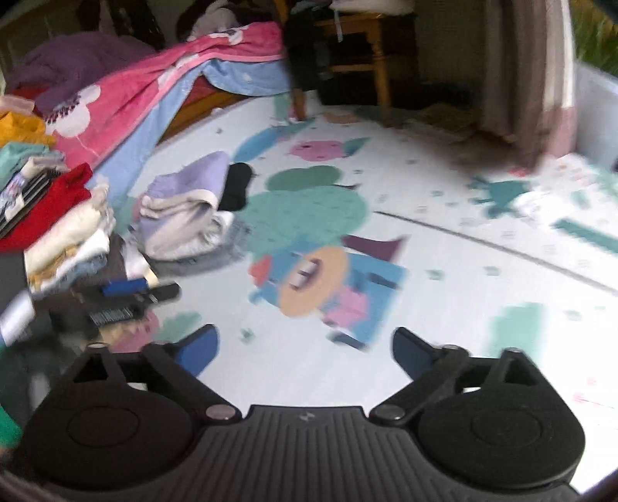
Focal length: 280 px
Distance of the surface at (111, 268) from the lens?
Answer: The surface at (111, 268) has a depth from the camera of 426 mm.
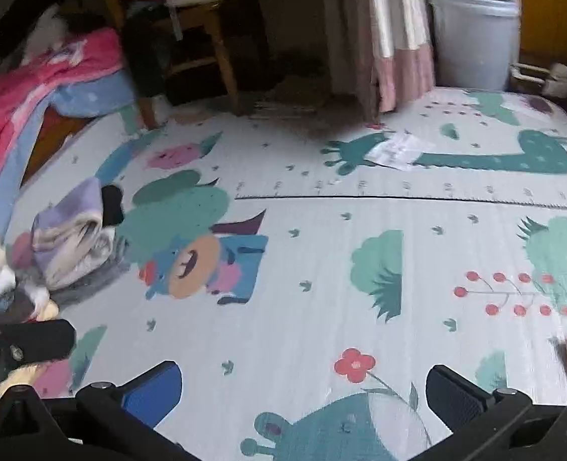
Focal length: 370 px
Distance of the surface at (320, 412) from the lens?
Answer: The surface at (320, 412) has a depth from the camera of 474 mm.
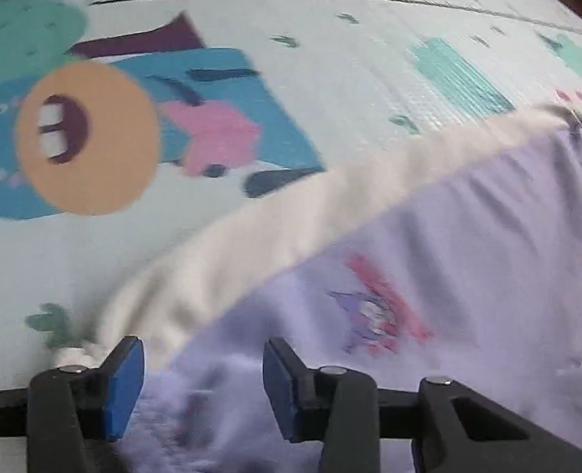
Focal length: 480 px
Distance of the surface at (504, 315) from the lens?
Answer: The surface at (504, 315) has a depth from the camera of 269 mm.
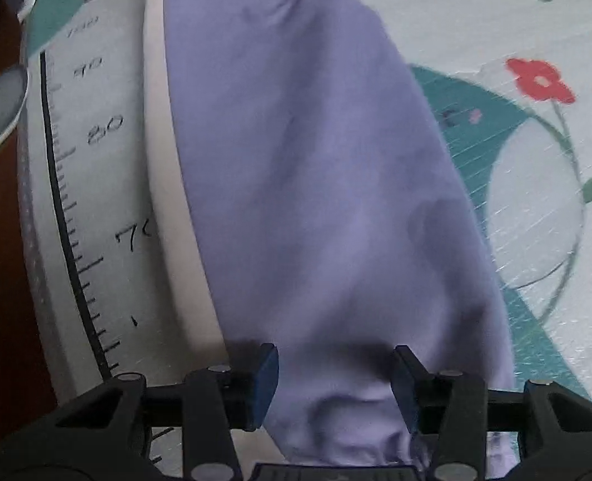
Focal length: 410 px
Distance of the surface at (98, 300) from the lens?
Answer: The surface at (98, 300) has a depth from the camera of 198 mm.
